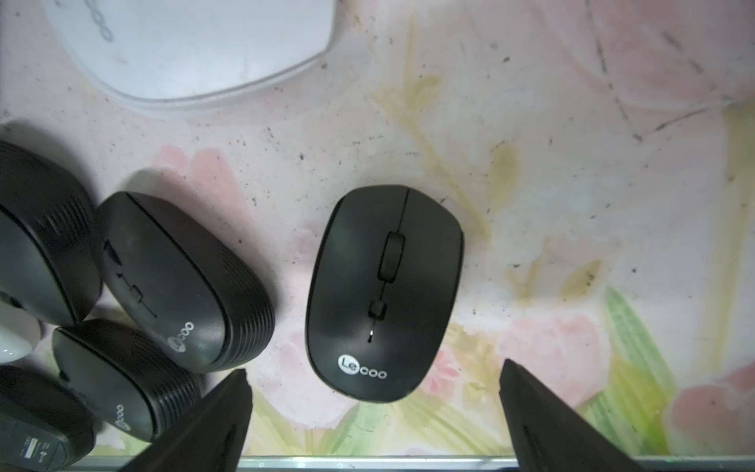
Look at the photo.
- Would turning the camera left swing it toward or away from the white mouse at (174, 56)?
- Toward.
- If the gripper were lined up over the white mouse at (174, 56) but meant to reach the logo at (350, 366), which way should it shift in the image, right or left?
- Right.
